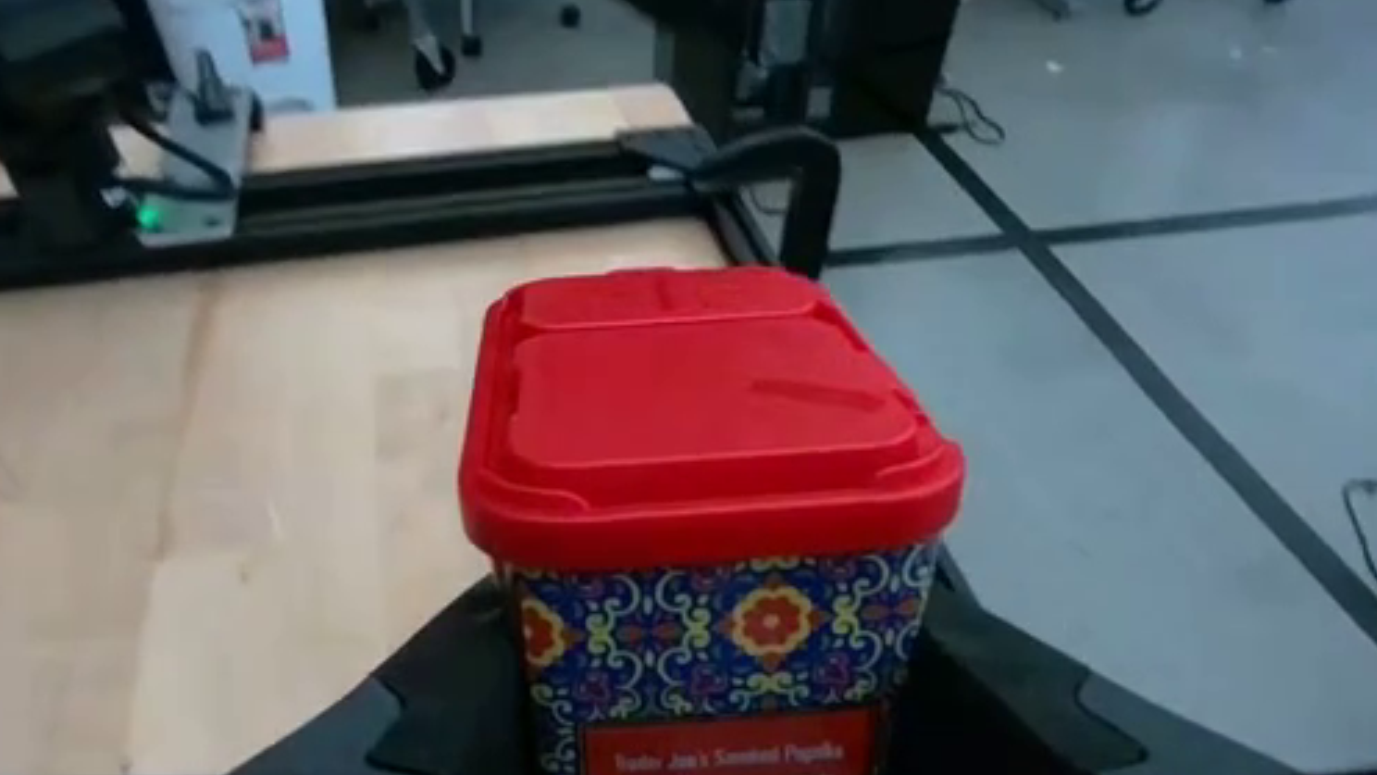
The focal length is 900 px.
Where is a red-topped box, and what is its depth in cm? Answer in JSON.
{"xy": [714, 473], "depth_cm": 7.9}
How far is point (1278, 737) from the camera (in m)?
1.222
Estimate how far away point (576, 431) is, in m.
0.084
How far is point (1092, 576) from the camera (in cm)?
140.8
